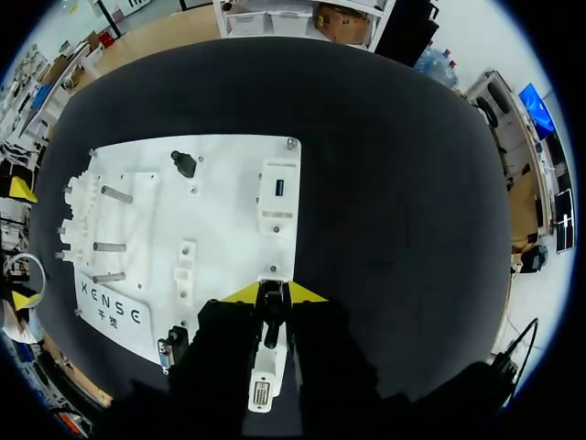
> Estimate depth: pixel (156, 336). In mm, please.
Its depth is about 136 millimeters.
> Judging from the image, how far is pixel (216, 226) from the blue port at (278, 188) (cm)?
Roughly 6.2 centimeters in a straight line.
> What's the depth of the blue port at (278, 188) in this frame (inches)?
Roughly 5.6 inches from the viewpoint.
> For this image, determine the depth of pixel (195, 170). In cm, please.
Maybe 16.5 centimeters.
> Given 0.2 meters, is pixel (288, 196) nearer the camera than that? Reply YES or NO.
YES
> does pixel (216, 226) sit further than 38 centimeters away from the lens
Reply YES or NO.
NO
